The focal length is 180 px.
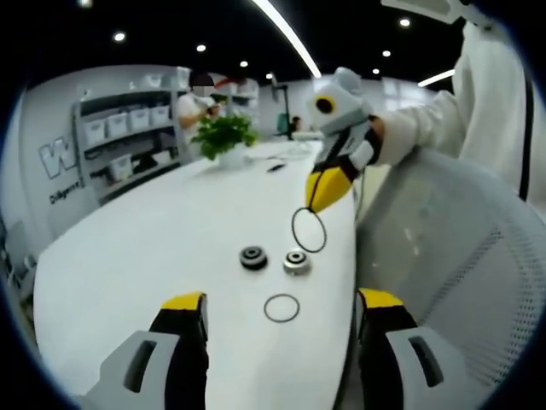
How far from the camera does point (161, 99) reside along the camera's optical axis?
1.912 metres

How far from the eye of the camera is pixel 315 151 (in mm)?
1174

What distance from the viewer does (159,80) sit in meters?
1.605

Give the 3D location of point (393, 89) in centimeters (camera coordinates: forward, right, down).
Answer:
(335.8, 312.0, -324.8)

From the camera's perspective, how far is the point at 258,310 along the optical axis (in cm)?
20.2

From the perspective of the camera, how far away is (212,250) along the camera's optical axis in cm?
31.9

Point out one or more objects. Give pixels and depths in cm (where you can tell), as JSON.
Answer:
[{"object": "loose ring", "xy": [265, 308]}, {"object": "held ring", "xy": [310, 231]}, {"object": "wheels", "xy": [253, 257], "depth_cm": 27.0}]

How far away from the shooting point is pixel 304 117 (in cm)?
446.5

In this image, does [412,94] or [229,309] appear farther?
[412,94]

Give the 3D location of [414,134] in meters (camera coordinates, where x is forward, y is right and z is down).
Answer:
(0.219, 0.225, -0.124)

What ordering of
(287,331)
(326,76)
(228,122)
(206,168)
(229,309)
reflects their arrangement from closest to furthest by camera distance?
(287,331), (229,309), (228,122), (206,168), (326,76)

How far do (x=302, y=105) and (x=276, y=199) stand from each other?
4.847 metres

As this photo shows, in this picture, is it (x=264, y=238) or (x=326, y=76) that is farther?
(x=326, y=76)

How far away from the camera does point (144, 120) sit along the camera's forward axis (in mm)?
1562

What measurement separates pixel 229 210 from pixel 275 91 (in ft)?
6.857

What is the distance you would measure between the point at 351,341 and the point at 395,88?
559.4 centimetres

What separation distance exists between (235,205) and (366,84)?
17.181 feet

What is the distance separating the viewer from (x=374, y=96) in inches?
144.34
